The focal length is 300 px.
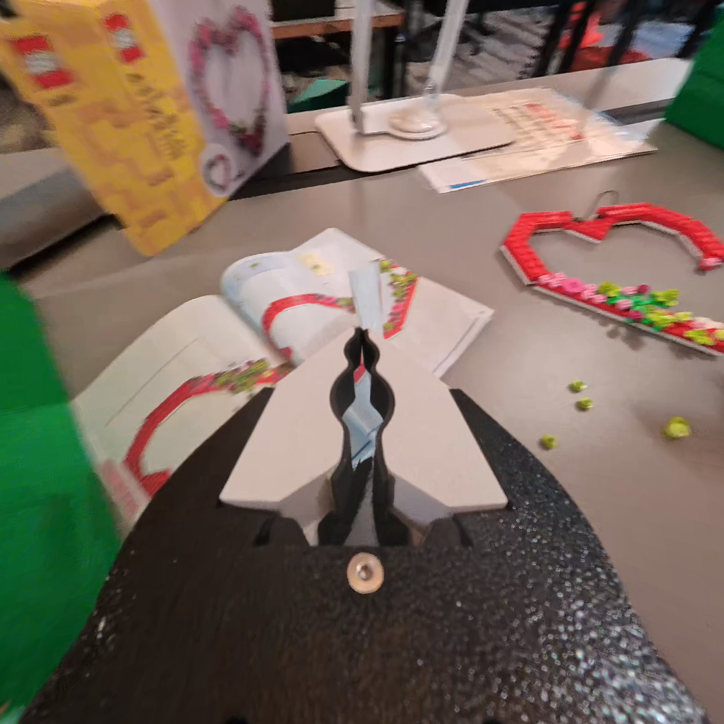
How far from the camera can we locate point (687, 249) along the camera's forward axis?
27.5cm

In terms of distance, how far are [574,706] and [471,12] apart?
202.4 cm

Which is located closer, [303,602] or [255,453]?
[303,602]

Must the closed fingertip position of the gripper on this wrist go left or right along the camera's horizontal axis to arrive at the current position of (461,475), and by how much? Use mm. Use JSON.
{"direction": "right", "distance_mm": 23}

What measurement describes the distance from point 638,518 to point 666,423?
0.07 metres

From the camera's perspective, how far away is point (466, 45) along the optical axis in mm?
3163

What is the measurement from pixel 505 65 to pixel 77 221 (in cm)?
403.7

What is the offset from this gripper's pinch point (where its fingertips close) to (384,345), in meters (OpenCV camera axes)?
(0.009, 0.009, -0.034)

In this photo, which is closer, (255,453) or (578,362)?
(255,453)

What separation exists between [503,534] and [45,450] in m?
0.19

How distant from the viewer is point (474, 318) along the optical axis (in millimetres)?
232

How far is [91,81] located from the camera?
7.38 inches

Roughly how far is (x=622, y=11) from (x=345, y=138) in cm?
475.8

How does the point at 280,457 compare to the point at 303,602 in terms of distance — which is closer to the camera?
the point at 303,602

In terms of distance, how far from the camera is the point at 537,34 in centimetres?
329.6

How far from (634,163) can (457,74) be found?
11.077ft

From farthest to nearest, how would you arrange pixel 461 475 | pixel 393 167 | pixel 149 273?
pixel 393 167, pixel 149 273, pixel 461 475

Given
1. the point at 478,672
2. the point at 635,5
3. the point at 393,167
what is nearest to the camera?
the point at 478,672

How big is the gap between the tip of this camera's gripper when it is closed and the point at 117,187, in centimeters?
22.4

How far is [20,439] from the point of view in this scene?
131 millimetres

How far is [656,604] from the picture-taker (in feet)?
0.47

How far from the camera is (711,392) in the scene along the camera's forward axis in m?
0.20

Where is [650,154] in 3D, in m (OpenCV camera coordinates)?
(0.348, -0.250, 0.367)

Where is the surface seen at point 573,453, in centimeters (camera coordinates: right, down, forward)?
(12.5, 5.4, 17.9)

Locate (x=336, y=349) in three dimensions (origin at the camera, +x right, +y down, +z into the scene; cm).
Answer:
(-1.0, -0.5, 11.5)

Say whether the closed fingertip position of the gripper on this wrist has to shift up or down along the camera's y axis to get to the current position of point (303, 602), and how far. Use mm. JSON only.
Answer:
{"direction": "down", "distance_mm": 52}

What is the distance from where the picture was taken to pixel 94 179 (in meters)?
0.21
